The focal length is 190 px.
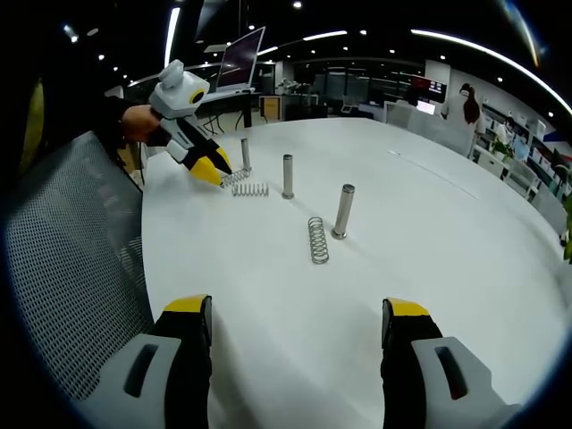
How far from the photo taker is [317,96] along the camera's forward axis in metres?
4.49

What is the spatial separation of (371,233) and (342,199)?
65mm

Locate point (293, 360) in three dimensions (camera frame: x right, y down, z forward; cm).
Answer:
(0.0, 9.6, 10.2)

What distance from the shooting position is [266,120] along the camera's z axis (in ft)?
14.40

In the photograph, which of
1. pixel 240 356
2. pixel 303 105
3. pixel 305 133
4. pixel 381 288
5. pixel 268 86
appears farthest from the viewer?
pixel 268 86

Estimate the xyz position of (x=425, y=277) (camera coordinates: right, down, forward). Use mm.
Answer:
(134, 60, 151)

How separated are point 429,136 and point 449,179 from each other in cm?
80.8

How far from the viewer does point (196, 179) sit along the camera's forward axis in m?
0.31

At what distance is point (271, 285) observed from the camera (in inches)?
5.97

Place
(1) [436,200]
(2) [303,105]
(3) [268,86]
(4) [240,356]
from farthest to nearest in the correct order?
(3) [268,86] → (2) [303,105] → (1) [436,200] → (4) [240,356]

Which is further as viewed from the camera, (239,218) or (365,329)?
(239,218)

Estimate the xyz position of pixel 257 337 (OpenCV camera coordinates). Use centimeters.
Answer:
(-2.5, 8.6, 11.5)

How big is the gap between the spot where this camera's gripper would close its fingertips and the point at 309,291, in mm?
24

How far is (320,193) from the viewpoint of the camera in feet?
0.89

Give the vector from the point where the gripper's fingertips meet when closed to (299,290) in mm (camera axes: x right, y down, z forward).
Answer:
(1, -2, 22)

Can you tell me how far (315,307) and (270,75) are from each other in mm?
6261

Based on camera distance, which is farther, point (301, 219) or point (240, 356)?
point (301, 219)

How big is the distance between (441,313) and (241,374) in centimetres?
17.2

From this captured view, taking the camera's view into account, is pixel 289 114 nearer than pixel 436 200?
No

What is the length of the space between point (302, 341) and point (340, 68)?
6049 mm

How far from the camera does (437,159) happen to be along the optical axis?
1.610ft

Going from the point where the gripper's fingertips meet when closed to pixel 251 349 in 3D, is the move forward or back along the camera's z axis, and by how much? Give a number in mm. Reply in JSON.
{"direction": "back", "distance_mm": 19}

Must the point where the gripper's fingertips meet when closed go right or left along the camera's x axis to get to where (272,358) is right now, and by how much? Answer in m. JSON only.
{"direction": "left", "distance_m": 0.018}

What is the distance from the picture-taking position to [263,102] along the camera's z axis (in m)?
4.38

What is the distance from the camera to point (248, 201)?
0.824ft

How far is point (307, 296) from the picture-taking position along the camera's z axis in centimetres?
14.4

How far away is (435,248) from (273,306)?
0.648 feet
